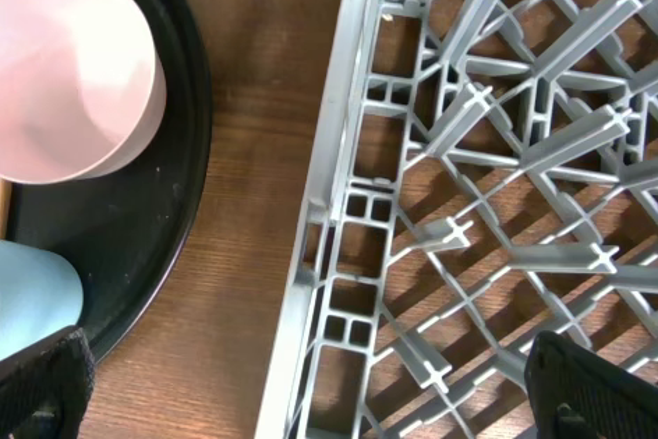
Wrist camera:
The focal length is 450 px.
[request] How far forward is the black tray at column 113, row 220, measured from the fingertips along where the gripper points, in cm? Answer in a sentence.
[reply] The axial distance from the jaws to the black tray at column 113, row 220 is 17.1 centimeters.
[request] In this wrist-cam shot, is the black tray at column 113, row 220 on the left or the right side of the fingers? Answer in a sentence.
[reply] In this image, the black tray at column 113, row 220 sits on the gripper's left.
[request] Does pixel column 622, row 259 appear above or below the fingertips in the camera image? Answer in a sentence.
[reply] Pixel column 622, row 259 appears above the fingertips in the camera image.
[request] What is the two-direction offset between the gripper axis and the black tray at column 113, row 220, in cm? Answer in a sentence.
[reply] In the gripper's frame, pointing the fingers straight at the black tray at column 113, row 220 calls for a shift of 11.7 centimeters to the left and 6.3 centimeters down.
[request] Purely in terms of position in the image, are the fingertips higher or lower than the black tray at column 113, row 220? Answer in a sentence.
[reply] The fingertips are lower in the image.
